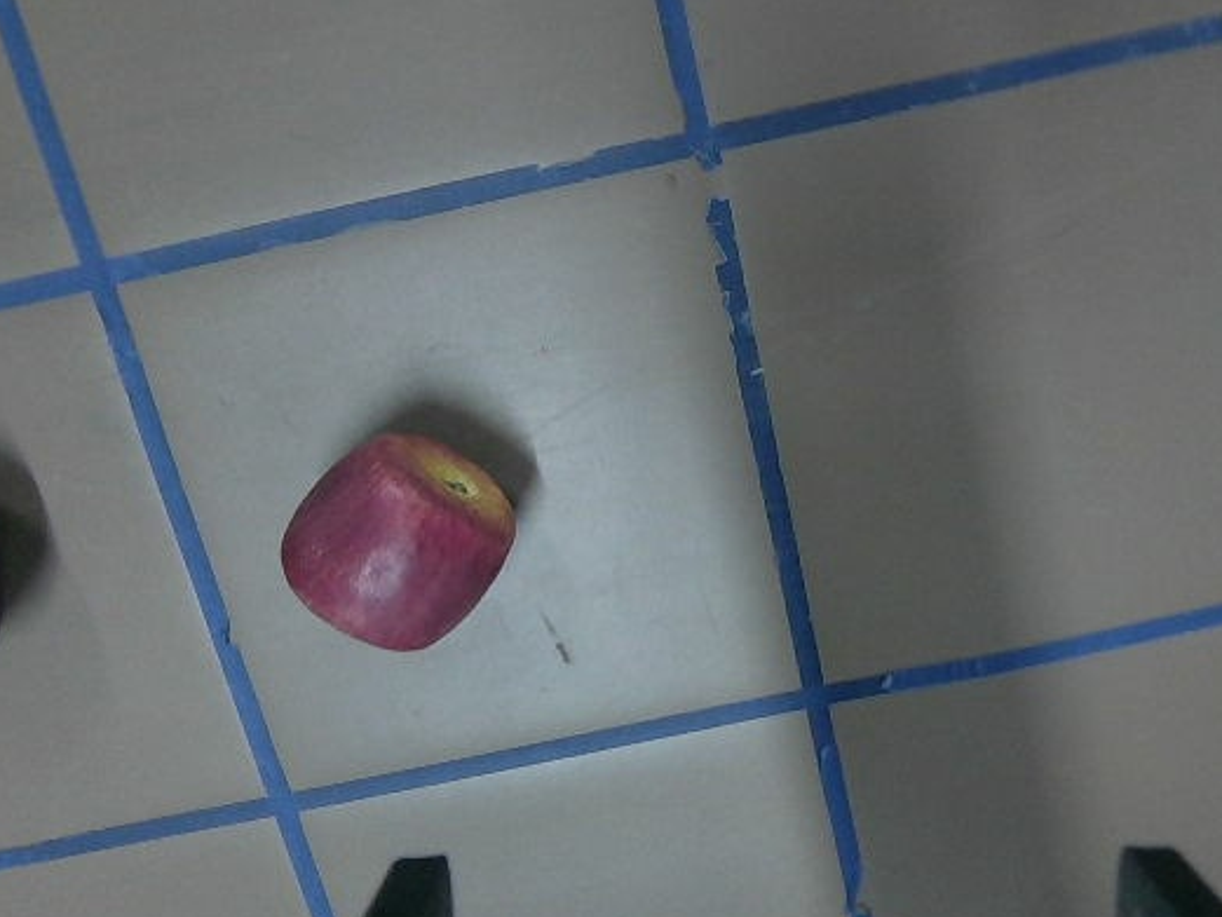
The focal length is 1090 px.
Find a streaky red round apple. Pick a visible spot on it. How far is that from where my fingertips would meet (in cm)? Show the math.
Where the fingertips would meet: pixel (777, 874), depth ≈ 16.0 cm
Streaky red round apple: pixel (397, 540), depth ≈ 39.5 cm
Forward = object depth − fingertip depth = 39.5 − 16.0 = 23.5 cm
Right of the fingertips ≈ -12.1 cm
Down from the fingertips ≈ -3.6 cm
Total distance = √(forward² + right² + down²) = √(23.5² + (-12.1)² + (-3.6)²) = 26.7 cm
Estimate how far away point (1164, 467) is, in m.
0.445
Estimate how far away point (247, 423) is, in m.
0.432
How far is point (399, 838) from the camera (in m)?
0.486
